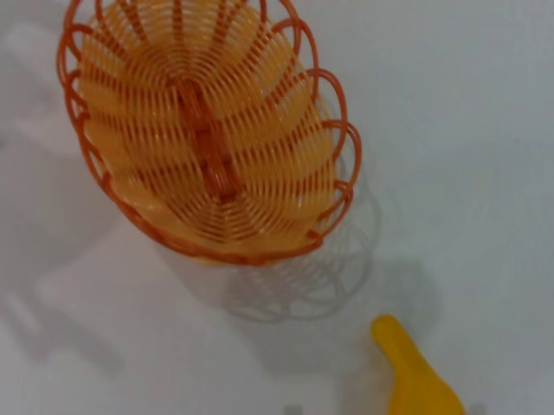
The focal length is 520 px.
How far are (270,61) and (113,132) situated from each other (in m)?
0.091

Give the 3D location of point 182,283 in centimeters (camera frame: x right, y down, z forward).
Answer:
(-4.7, 3.5, 24.4)

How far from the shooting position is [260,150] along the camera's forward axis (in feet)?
0.885

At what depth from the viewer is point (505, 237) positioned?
0.282 metres

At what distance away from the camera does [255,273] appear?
251mm

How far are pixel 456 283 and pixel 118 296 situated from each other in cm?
16.4

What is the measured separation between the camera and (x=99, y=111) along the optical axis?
24.3cm

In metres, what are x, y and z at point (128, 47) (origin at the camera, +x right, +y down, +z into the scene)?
(-0.080, -0.084, 0.274)

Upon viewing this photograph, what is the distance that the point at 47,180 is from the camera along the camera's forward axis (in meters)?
0.258

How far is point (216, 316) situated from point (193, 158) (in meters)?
0.080

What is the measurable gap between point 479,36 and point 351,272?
199mm

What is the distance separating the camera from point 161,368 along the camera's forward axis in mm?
225

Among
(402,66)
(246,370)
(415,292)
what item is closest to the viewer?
(246,370)

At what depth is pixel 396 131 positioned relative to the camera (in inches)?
11.99

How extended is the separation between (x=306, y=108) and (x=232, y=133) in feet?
0.135

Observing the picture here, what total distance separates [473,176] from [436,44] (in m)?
0.100

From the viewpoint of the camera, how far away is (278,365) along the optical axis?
0.764 ft

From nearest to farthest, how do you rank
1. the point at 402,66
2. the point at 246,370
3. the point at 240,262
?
the point at 240,262 → the point at 246,370 → the point at 402,66

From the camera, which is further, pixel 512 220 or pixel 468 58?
pixel 468 58

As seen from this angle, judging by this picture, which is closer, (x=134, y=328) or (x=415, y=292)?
(x=134, y=328)

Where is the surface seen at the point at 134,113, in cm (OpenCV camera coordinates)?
(-7.4, -4.8, 26.3)

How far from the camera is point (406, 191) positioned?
286 mm

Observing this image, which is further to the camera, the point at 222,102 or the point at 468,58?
the point at 468,58
